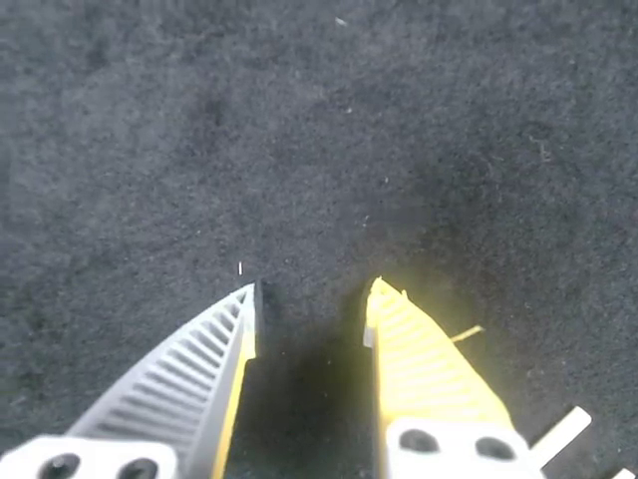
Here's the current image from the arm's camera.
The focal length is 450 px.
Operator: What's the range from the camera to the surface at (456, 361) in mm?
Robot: 93 millimeters
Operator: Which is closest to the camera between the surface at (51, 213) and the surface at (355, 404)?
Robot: The surface at (51, 213)
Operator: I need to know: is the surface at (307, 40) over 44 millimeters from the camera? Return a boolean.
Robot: True
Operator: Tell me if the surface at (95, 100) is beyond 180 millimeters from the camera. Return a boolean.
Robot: False
